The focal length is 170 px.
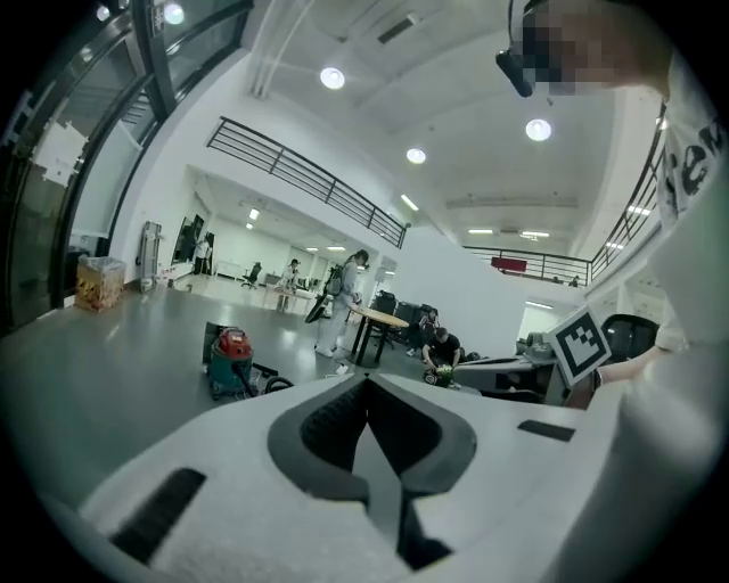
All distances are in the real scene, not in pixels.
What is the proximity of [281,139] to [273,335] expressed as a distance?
430.3 centimetres

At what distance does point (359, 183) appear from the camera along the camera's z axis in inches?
184.34

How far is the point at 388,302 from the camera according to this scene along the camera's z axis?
4.119 meters

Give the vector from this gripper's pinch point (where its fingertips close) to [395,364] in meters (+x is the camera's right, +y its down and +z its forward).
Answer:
(0.517, 1.193, 2.596)

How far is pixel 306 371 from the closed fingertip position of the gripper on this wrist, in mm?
1933

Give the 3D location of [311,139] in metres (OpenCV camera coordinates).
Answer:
(-1.348, -3.868, 3.456)

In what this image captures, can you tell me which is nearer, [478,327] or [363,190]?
[478,327]

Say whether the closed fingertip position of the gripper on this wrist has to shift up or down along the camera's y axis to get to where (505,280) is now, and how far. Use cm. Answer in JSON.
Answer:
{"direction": "up", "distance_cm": 28.6}

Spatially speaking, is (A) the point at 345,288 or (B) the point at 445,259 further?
(B) the point at 445,259

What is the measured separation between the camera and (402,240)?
6027 mm

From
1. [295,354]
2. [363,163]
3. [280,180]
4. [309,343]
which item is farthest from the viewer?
[363,163]

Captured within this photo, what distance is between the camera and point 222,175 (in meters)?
2.420

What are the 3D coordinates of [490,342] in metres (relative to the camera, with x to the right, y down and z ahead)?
(2.913, 1.202, 3.369)

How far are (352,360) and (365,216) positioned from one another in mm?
4194

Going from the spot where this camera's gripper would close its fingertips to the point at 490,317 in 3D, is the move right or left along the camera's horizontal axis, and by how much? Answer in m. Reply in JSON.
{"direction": "right", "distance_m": 2.960}

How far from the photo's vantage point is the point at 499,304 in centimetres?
343.7

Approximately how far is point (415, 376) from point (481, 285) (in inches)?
114.31

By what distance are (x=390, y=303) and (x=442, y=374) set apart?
219.7 cm

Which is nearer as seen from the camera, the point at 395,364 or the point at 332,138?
the point at 395,364

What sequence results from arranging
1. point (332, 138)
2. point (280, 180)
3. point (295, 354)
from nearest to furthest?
point (295, 354) → point (280, 180) → point (332, 138)

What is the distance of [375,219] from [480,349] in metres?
4.659

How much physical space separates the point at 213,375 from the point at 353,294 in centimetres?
172.0

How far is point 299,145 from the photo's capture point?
3296 mm

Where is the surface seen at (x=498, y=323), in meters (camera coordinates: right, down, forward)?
(3.102, 0.781, 3.357)

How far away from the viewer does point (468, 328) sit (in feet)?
12.248

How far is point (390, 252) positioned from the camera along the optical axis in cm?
575.7

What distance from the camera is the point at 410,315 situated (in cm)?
426.1
